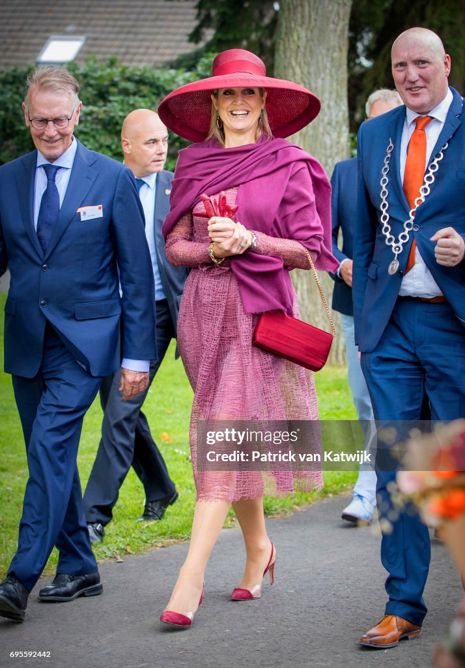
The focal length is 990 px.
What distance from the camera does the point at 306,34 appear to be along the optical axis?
39.3ft

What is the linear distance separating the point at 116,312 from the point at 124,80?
9.84 metres

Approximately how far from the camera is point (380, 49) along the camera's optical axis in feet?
54.4

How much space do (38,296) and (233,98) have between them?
1361 millimetres

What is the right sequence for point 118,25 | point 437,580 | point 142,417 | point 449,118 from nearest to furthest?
point 449,118, point 437,580, point 142,417, point 118,25

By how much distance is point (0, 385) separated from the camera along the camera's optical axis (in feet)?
36.6

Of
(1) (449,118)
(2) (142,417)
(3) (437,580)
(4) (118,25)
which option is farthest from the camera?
(4) (118,25)

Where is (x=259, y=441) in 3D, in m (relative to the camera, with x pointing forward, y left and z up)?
(4.66, -0.13, -0.51)

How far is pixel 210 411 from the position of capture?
15.3 feet

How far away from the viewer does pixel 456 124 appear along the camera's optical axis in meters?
4.27

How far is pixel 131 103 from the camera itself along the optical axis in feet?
44.8

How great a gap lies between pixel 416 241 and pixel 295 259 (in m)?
0.68

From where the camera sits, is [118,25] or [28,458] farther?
[118,25]

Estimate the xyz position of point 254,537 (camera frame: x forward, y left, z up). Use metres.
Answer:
(4.89, -0.11, -1.00)

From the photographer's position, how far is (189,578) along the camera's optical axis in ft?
14.2

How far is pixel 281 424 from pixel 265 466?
0.21m

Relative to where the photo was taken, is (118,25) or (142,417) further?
(118,25)

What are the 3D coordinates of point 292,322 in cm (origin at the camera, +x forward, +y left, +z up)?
(467, -28, 5)

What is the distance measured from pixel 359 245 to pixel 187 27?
2080 centimetres

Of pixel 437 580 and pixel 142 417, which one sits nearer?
pixel 437 580

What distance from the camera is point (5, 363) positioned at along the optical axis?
16.2 feet

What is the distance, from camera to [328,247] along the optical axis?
207 inches

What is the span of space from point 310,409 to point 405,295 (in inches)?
32.9
